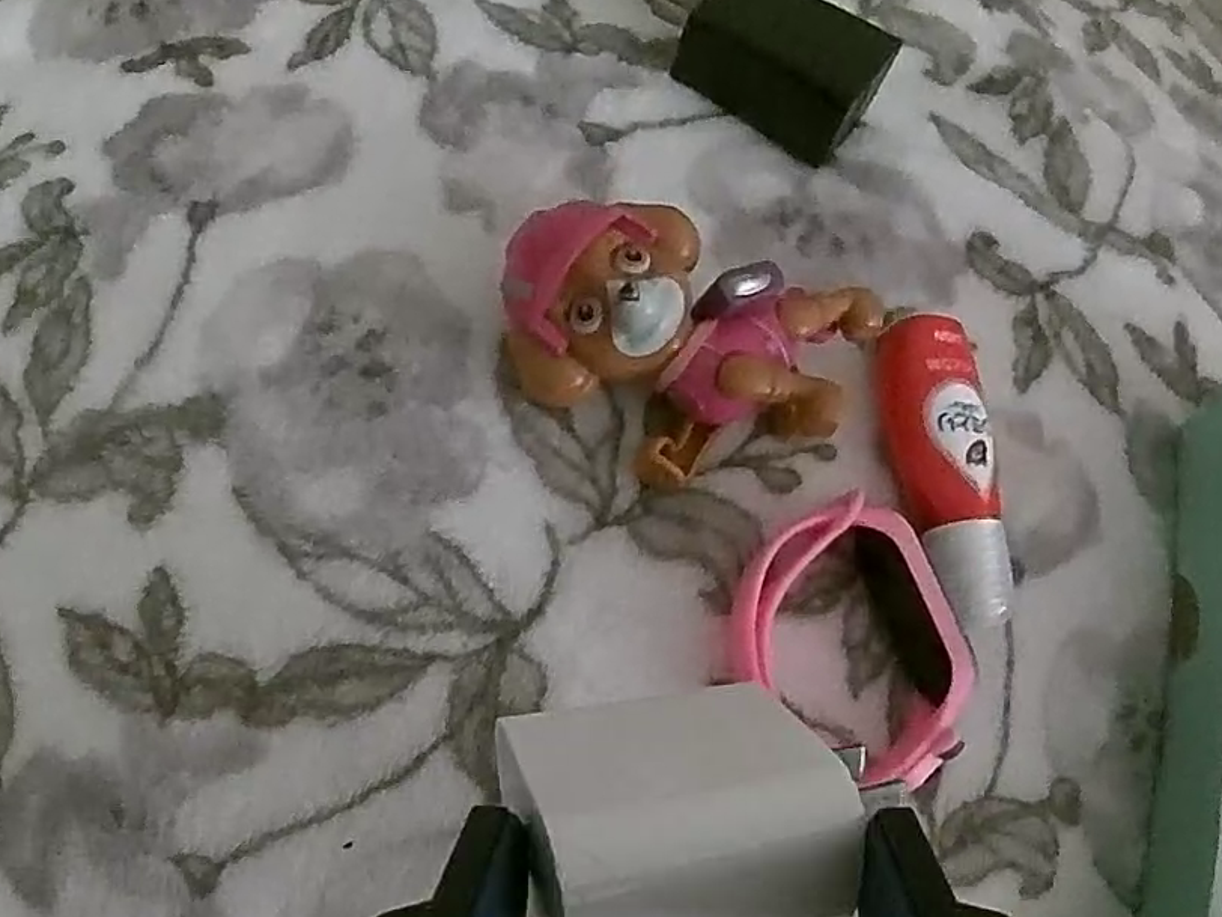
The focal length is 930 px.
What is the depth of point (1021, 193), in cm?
25.8
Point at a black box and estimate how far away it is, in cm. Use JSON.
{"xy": [775, 54], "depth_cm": 21.3}
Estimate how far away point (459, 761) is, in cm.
17.6
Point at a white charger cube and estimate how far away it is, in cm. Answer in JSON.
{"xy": [700, 828], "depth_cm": 10.8}
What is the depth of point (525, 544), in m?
0.19
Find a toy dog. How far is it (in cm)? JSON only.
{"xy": [599, 306], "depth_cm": 17.9}
